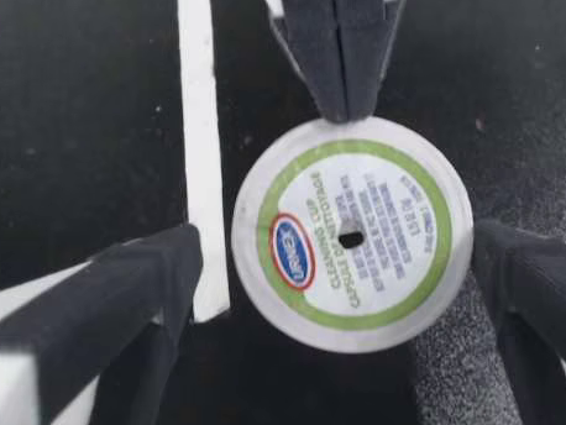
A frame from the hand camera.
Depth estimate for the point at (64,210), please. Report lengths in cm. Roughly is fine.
21

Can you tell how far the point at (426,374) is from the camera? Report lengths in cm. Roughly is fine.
19

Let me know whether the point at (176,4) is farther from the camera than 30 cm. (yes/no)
No

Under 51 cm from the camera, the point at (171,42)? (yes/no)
Yes

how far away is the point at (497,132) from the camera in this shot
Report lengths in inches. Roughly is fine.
8

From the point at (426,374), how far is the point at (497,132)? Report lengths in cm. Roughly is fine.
7

